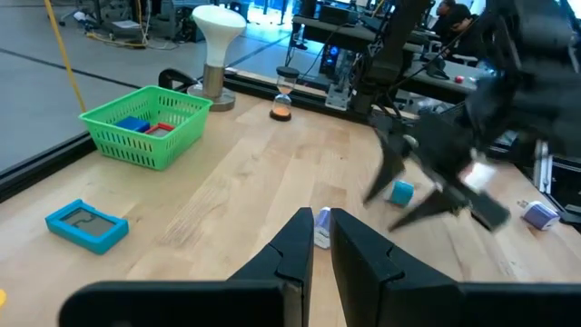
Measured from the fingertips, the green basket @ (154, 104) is 0.446 m away.
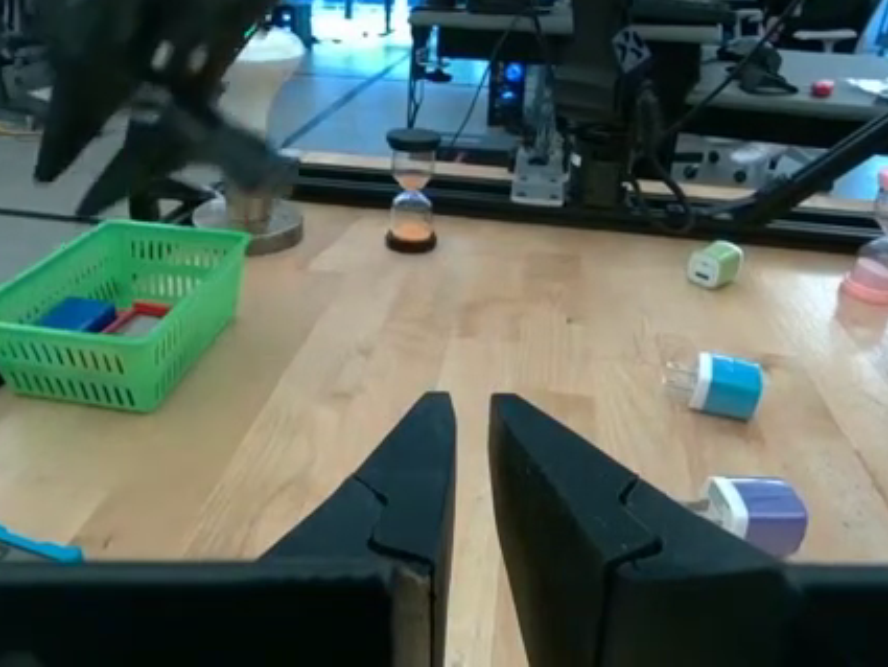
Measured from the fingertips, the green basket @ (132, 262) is 0.424 m away.
